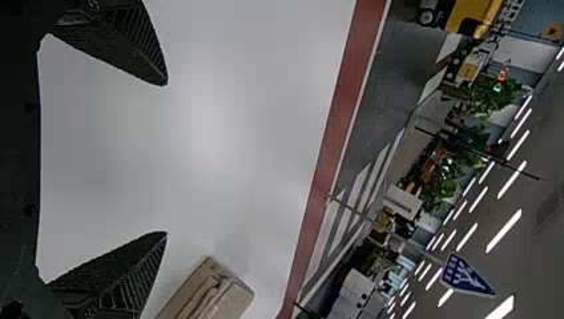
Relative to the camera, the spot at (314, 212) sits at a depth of 11.9 ft.
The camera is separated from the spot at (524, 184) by 19.2 ft.
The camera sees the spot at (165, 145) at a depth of 0.9 ft.
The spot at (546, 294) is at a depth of 11.3 ft.
